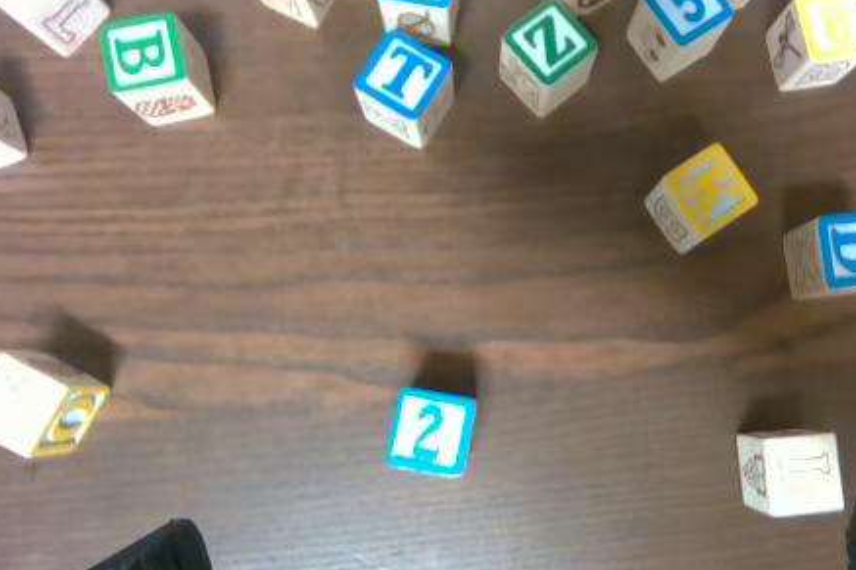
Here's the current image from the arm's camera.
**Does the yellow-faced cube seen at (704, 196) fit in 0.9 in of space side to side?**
no

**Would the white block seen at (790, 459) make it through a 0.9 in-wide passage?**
no

